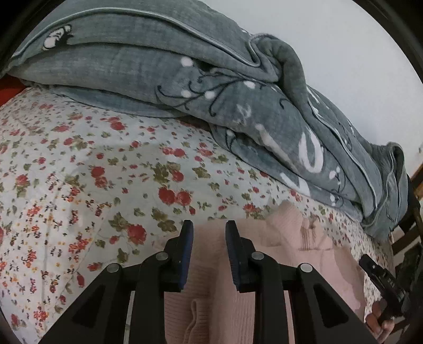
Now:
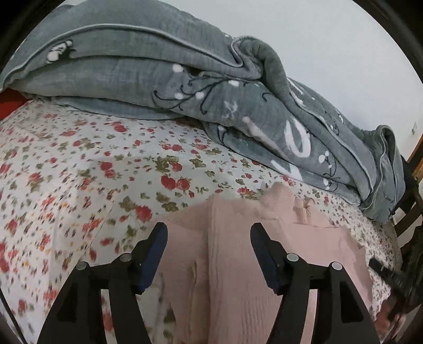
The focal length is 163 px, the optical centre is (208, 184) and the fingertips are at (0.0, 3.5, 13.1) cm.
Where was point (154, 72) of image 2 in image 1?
[160, 64]
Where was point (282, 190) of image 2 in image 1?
[290, 208]
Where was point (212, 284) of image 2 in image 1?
[211, 328]
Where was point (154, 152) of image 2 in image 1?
[153, 157]
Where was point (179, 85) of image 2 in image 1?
[187, 81]
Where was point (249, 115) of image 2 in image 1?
[263, 123]
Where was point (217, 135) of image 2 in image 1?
[224, 140]
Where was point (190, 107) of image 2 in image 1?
[197, 107]
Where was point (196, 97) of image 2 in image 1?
[205, 96]
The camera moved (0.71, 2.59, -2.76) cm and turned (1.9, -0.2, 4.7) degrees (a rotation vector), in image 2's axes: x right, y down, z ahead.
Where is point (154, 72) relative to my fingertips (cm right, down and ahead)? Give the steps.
In image 1: (160, 64)
Lens distortion: too large to triangulate
Depth ≈ 20.9 cm
Right of the camera ≈ -8.8 cm
Down from the camera ≈ -18.1 cm
Offset = (right, down, depth) - fingertips = (-8.8, -18.1, 20.9) - (0.0, 3.5, 13.1) = (-8.8, -21.6, 7.8) cm
Between the fingers? no
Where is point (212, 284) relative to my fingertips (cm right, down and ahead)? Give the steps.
In image 1: (211, 328)
Lens distortion: too large to triangulate
Depth ≈ 12.7 cm
Right of the camera ≈ 0.3 cm
Down from the camera ≈ 9.1 cm
Offset = (right, down, depth) - fingertips = (0.3, 9.1, 12.7) - (0.0, 3.5, 13.1) = (0.3, 5.6, -0.4) cm
Between the fingers? no
